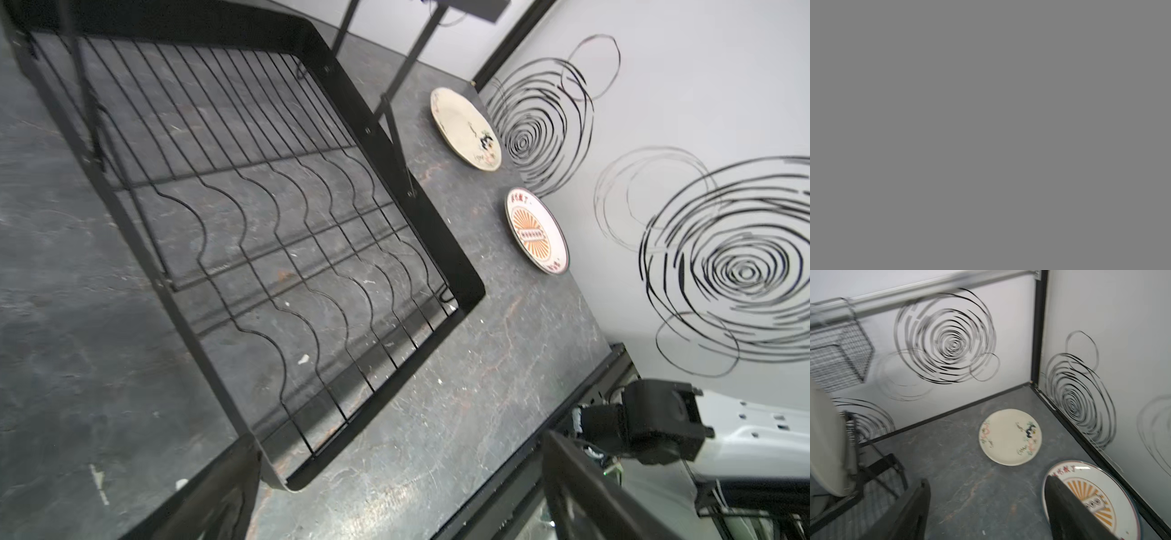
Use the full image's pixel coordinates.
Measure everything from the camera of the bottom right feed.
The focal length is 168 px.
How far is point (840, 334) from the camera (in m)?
0.43
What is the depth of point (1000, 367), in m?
0.68
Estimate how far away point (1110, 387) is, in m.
0.42
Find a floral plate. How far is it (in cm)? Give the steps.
Position in the image: (1010, 436)
Edges: (988, 416), (1032, 459)
Apparent size = √((1032 - 988)² + (459 - 416)²) = 62 px
Actual size ≈ 19.3 cm
Distance from the camera = focal length · actual size / apparent size = 168 · 19.3 / 62 = 52.3 cm
